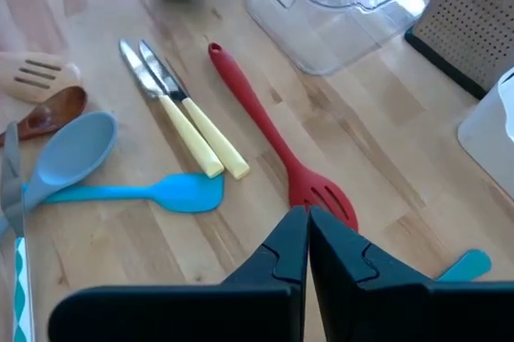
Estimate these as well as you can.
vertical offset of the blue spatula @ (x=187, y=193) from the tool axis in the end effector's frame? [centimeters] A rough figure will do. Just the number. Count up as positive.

-7

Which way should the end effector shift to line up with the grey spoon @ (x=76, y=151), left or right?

left

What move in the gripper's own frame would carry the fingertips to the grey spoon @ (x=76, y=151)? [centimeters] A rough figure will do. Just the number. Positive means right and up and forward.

-21, -3, 18

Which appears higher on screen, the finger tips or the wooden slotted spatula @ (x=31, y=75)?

the wooden slotted spatula @ (x=31, y=75)

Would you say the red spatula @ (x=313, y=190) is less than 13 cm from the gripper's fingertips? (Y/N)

N

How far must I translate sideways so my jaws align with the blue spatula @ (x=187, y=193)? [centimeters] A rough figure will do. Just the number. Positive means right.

-10

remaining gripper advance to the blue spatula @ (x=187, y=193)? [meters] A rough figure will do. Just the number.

0.17

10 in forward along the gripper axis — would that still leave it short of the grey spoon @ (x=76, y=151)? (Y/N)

N

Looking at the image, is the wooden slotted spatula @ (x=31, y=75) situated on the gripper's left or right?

left

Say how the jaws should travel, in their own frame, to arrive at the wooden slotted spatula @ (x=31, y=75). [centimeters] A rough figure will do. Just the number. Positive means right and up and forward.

-29, 3, 25

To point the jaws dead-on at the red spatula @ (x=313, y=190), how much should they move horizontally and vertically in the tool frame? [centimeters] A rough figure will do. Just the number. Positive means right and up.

2, -7

